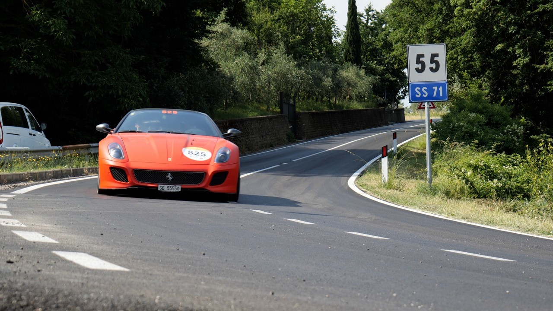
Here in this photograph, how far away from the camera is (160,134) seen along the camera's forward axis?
1024 cm

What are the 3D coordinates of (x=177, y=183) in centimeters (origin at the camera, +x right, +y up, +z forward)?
(-151, -43, 948)

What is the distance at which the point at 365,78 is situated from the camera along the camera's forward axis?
70.9m

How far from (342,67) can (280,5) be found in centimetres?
1093

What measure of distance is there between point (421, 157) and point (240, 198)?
14.7m

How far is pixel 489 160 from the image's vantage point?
54.4 ft

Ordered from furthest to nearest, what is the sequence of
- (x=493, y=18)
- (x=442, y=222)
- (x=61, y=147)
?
(x=493, y=18) > (x=61, y=147) > (x=442, y=222)

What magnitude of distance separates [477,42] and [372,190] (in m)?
20.6

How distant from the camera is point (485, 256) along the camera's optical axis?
261 inches

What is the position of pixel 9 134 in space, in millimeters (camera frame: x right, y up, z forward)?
(-6957, 535, 16156)

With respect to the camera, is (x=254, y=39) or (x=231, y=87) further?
(x=254, y=39)

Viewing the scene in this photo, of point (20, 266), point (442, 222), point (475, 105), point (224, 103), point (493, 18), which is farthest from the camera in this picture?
point (224, 103)

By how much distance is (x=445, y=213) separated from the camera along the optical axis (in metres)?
11.1

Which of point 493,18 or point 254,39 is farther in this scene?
point 254,39

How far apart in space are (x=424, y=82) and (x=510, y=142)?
13380 mm

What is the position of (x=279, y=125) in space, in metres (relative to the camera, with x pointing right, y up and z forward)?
(0.19, 1.77, 37.16)

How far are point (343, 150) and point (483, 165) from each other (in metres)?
14.5

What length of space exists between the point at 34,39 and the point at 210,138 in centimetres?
1119

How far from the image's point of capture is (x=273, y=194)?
12734mm

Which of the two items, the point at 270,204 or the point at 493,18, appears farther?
the point at 493,18

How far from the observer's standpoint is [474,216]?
10875mm

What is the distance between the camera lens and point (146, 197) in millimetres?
10000

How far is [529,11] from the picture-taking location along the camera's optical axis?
2977 centimetres
